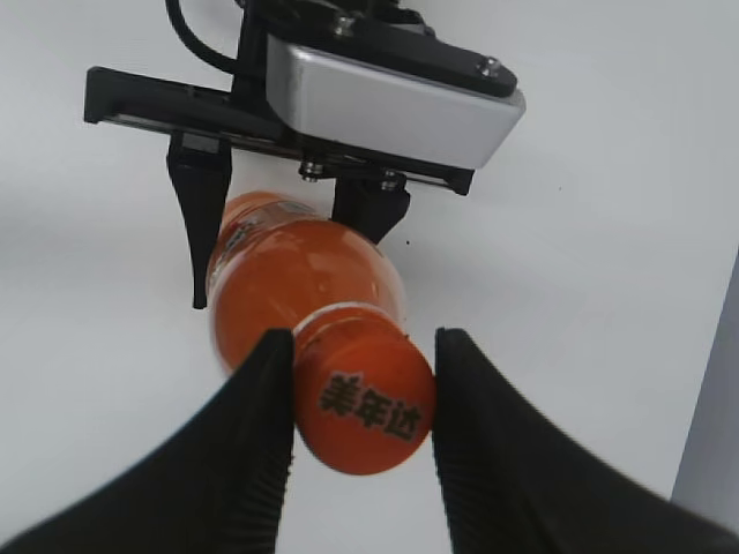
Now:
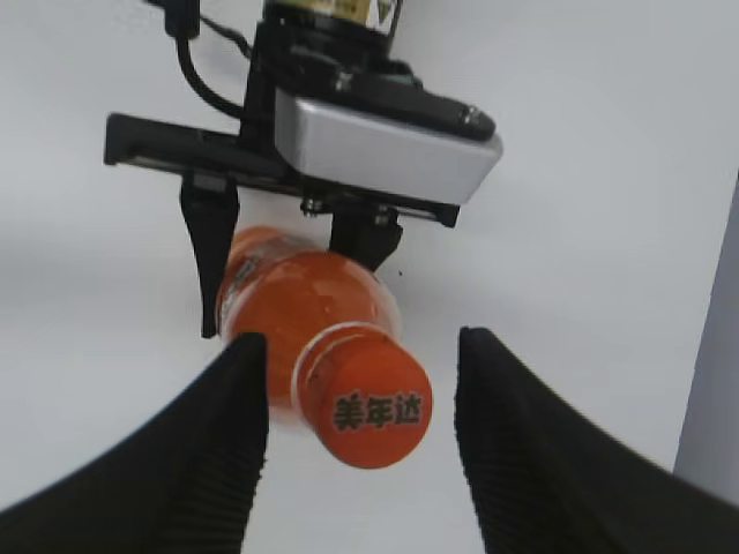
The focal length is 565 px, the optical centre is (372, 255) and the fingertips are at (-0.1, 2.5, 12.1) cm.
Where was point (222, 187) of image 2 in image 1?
[214, 148]
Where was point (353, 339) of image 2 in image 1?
[349, 323]
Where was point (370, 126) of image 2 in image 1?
[373, 77]
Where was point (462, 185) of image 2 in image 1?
[478, 146]
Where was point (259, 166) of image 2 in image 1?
[253, 126]
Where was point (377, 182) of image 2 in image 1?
[382, 144]
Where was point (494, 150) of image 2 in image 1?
[516, 107]
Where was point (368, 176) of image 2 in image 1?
[372, 135]
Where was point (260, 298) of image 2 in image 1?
[249, 270]
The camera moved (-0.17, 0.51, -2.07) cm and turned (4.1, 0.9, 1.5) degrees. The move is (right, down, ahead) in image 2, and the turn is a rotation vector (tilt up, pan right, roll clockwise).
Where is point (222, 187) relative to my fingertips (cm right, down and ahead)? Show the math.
In image 1: (214, 148)
Lens distortion: small
Without the rotation = (214, 148) rotated by (-4.1, -0.9, -1.5) degrees = (204, 193)
Parallax in x = 204 − 222 = -18 px
Pixels from centre = 204 − 372 = -168 px
Depth = (focal length × move right − pixels from centre × move ahead) ÷ parallax = (565 × (-0.17) − (-168) × (-2.07)) ÷ (-18) = (-96.05 − 347.76) ÷ (-18) = -443.81 ÷ (-18) = 24.7 cm
Right of the camera = (x − centre x) × depth ÷ focal length = (222 − 372) × 24.7 ÷ 565 = -6.6 cm
Down from the camera = (y − centre y) × depth ÷ focal length = (187 − 255) × 24.7 ÷ 565 = -3.0 cm
Offset = (right, down, depth) − fingertips = (-6.6, -3.0, 24.7) − (-0.1, 2.5, 12.1) = (-6.5, -5.5, 12.6) cm
Between the fingers? no
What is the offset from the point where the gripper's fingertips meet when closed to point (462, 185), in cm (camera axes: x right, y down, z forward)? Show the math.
In image 1: (478, 146)
Lens distortion: small
Without the rotation = (478, 146) rotated by (-4.1, -0.9, -1.5) degrees = (465, 185)
Parallax in x = 465 − 462 = 3 px, too small to triangulate
Depth by eye ≈ 19.2 cm
Right of the camera = (x − centre x) × depth ÷ focal length = (462 − 372) × 19.2 ÷ 565 = 3.1 cm
Down from the camera = (y − centre y) × depth ÷ focal length = (185 − 255) × 19.2 ÷ 565 = -2.4 cm
Offset = (right, down, depth) − fingertips = (3.1, -2.4, 19.2) − (-0.1, 2.5, 12.1) = (3.2, -4.9, 7.1) cm
Between the fingers? no
